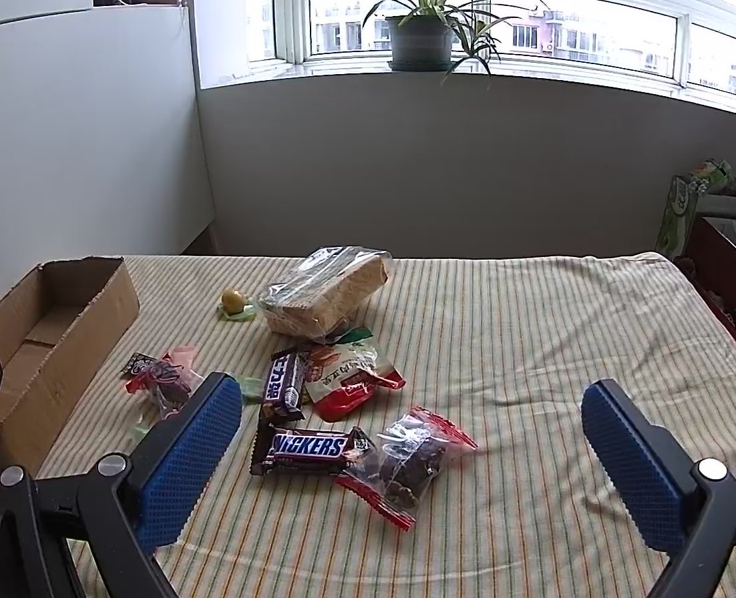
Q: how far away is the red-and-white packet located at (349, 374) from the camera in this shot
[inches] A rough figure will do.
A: 12 in
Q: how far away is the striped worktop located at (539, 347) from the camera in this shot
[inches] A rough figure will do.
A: 13 in
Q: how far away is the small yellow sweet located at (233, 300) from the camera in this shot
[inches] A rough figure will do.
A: 16 in
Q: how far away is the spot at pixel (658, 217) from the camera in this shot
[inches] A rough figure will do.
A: 32 in
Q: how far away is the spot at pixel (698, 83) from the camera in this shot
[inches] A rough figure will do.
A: 45 in
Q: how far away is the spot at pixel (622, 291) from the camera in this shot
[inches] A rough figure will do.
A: 15 in
